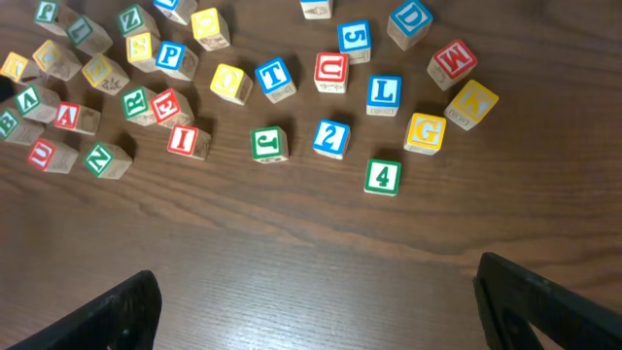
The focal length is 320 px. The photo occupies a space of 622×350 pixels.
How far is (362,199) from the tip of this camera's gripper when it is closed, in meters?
0.23

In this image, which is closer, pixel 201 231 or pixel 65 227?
pixel 201 231

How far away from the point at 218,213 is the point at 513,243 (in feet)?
0.97

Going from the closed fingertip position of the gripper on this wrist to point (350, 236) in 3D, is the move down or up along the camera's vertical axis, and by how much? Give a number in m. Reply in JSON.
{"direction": "down", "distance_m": 0.029}

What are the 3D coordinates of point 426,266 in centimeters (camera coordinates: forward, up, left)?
(30.3, -9.0, -11.4)

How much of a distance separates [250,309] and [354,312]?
0.352 feet

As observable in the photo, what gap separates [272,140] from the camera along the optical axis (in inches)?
12.24

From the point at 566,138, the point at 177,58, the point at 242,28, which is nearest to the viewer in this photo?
the point at 566,138

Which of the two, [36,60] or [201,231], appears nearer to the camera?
[201,231]

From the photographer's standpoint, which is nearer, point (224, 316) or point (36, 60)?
point (224, 316)

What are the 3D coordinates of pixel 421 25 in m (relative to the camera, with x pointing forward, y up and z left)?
(0.298, 0.140, -0.108)

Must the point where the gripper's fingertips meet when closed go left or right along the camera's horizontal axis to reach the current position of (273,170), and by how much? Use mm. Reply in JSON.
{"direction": "left", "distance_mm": 36}

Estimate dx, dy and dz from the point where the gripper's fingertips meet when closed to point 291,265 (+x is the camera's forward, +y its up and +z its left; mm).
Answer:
(230, -60, 17)

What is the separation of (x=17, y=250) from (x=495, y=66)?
1.910 feet

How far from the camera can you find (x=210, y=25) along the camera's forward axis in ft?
1.10

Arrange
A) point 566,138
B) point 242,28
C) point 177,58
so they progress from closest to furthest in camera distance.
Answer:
point 566,138, point 177,58, point 242,28

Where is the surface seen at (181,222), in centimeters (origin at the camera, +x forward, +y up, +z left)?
(35.0, -5.4, 14.1)

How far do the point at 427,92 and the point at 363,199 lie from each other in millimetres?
127

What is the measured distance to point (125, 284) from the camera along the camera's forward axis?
0.268 ft

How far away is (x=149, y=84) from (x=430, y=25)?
12.79 inches

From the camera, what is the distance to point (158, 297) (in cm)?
9.8

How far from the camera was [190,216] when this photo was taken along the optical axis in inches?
13.76

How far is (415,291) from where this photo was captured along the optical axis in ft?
0.99

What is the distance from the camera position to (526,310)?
7.4 centimetres

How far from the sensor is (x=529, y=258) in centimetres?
28.9

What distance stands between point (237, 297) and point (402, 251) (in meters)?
0.18

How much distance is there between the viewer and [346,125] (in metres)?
0.30
